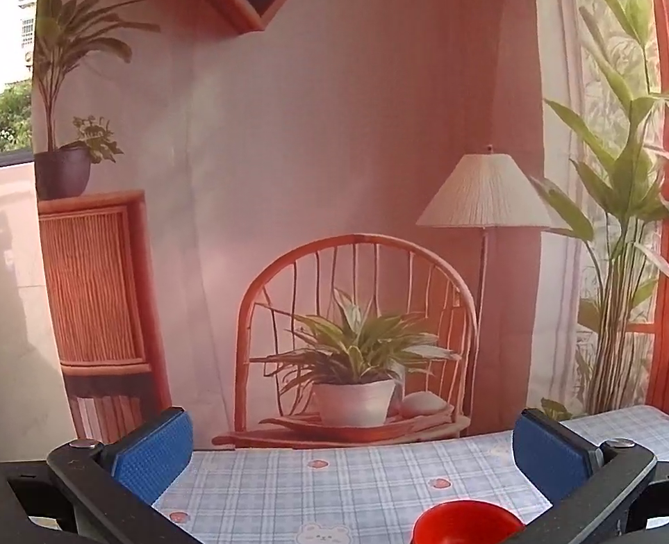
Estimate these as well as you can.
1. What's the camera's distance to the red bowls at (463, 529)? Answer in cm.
Approximately 49.1 centimetres.
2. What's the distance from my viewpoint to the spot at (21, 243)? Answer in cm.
Approximately 114.0 centimetres.
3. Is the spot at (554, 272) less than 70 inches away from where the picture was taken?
Yes.
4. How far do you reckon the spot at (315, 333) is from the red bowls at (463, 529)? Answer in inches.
Approximately 16.7 inches.
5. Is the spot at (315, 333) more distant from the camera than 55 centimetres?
Yes.
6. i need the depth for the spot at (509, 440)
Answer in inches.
Approximately 29.7 inches.
